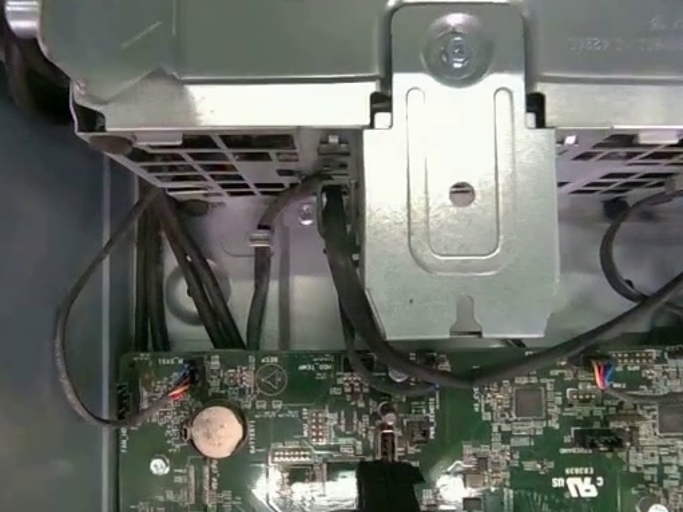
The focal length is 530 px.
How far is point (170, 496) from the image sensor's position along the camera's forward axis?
0.204 meters

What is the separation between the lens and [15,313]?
0.148m

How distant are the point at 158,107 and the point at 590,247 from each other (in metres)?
0.181

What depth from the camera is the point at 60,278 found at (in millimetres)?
173

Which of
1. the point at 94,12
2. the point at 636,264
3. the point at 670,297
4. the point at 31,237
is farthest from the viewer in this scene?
the point at 636,264

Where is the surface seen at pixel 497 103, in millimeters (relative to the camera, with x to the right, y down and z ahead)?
(39, -38, 134)

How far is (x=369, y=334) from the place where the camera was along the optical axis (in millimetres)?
145

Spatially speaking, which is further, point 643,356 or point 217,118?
point 643,356

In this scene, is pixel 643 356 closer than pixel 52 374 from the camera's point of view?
No

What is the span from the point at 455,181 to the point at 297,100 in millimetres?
45

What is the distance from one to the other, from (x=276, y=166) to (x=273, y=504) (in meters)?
0.130

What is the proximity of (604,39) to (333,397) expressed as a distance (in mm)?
150

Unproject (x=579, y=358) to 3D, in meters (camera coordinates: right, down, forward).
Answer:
(0.095, 0.041, 0.207)

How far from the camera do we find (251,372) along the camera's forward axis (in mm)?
209

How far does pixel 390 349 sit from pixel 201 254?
0.340 ft

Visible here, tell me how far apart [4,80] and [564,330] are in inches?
8.53

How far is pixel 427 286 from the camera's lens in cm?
12.9

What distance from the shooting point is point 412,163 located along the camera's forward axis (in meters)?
0.132

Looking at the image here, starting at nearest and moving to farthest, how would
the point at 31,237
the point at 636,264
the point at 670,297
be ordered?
the point at 31,237, the point at 670,297, the point at 636,264

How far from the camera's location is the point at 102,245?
0.202 m

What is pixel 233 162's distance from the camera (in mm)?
169

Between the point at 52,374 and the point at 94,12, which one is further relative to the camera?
the point at 52,374

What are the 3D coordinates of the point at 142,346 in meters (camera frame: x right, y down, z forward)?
(-0.082, 0.038, 0.219)
